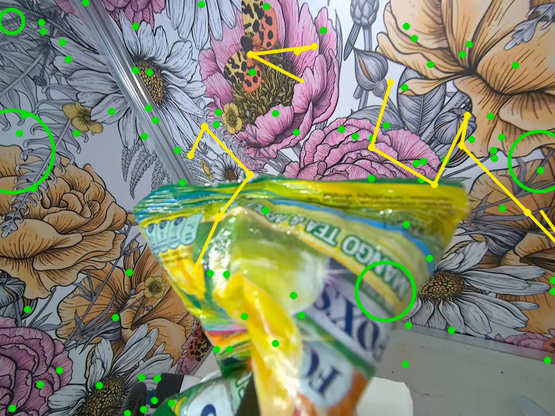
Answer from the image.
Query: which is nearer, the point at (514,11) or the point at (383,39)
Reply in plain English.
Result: Should be the point at (514,11).
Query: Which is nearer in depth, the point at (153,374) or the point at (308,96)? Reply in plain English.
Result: Closer: the point at (308,96)
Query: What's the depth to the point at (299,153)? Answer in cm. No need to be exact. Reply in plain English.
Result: 50 centimeters.
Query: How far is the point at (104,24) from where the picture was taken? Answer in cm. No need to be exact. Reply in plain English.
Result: Maybe 59 centimeters.
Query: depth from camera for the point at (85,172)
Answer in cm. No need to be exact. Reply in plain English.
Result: 56 centimeters from the camera.
